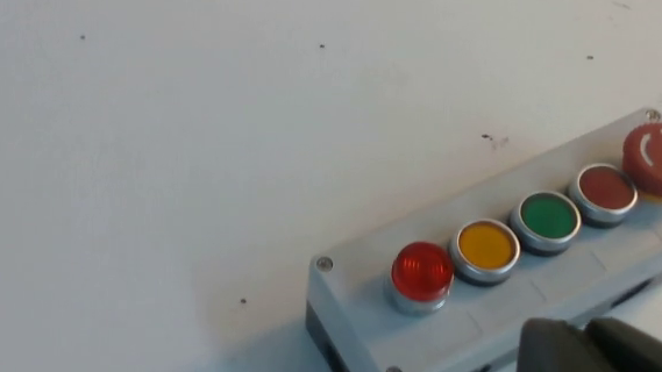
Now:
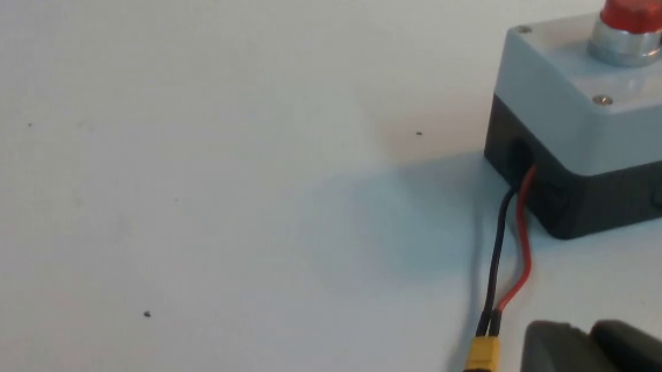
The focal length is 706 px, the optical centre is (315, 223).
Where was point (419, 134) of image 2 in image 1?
[243, 301]
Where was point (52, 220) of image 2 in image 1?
out of view
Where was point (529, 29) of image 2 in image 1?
[330, 261]
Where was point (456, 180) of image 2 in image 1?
[280, 363]
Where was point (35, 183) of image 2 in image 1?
out of view
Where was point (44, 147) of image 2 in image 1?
out of view
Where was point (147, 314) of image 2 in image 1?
out of view
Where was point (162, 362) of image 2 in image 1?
out of view
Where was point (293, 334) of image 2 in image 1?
out of view
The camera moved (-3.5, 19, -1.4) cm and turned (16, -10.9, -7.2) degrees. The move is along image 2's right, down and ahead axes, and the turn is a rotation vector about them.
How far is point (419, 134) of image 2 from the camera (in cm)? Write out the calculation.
Match in image 1: (243, 301)
Lens distortion: small
Corrected for the turn = (243, 301) rotated by (-16, 10.9, 7.2) degrees = (355, 510)
Disparity in y = 510 - 134 = 376 px
Pixels from centre = 510 - 223 = 287 px
Depth = (focal length * move down - pixels from centre * move ahead) / disparity = (706 * 19 - 287 * (-1.4)) / 376 = (13414 - (-401.8)) / 376 = 13815.8 / 376 = 36.7 cm
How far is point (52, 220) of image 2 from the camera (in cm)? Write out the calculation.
Match in image 1: out of view, so can't triangulate
Depth ≈ 33.5 cm
